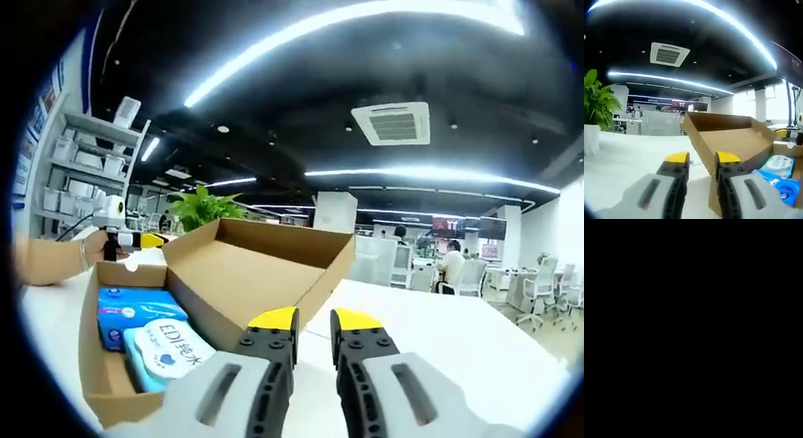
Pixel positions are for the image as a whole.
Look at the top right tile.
Question: Depth to the surface at (638,97), please.
a: 5.12 m
b: 9.46 m
c: 17.49 m
Answer: a

Question: Depth to the surface at (738,67), please.
a: 6.05 m
b: 2.85 m
c: 4.16 m
d: 1.96 m
Answer: b

Question: Depth to the surface at (658,64), please.
a: 2.72 m
b: 1.43 m
Answer: a

Question: Depth to the surface at (673,133), please.
a: 1.07 m
b: 0.58 m
Answer: a

Question: Depth to the surface at (706,96), please.
a: 3.84 m
b: 5.92 m
Answer: b

Question: Depth to the surface at (698,55), please.
a: 11.31 m
b: 5.20 m
c: 2.40 m
Answer: c

Question: What is the distance between the surface at (673,133) and the surface at (733,52), measured point to point?
a: 4.50 m
b: 2.49 m
Answer: b

Question: Would you say the surface at (733,52) lies more than 4 m from where the camera is?
a: Yes
b: No
Answer: b

